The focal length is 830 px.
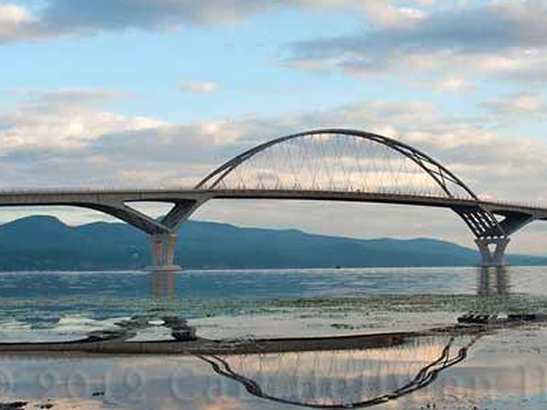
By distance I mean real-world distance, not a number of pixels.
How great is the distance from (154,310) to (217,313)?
405cm

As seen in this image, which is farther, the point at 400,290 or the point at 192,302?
the point at 400,290

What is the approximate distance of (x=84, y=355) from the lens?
21860 mm

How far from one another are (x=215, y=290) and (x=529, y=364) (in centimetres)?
4967

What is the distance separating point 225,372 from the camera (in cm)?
1853

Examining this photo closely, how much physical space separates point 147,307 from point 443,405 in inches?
1164

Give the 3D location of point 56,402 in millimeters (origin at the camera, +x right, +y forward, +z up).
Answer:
(-3970, 15282, -3618)

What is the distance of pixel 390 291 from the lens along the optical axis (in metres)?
61.4

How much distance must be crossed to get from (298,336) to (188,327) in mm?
5592

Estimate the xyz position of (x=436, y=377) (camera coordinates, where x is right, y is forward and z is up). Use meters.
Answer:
(3.43, 17.55, -3.64)

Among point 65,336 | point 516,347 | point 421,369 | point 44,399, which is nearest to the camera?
point 44,399

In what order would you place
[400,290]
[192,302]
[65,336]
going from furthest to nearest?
[400,290] → [192,302] → [65,336]

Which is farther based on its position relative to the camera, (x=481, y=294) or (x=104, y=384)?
(x=481, y=294)

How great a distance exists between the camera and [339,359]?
20.4 m

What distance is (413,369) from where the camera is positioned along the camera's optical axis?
1870cm

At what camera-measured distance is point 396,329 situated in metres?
28.1

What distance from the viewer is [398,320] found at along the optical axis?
32.3 m

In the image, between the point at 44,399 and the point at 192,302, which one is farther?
the point at 192,302

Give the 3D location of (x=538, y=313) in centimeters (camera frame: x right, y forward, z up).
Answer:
(1106, 3479, -453)

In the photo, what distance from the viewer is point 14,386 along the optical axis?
56.7 feet

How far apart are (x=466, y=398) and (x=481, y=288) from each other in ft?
164

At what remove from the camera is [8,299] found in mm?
54150

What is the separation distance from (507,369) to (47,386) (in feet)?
32.7
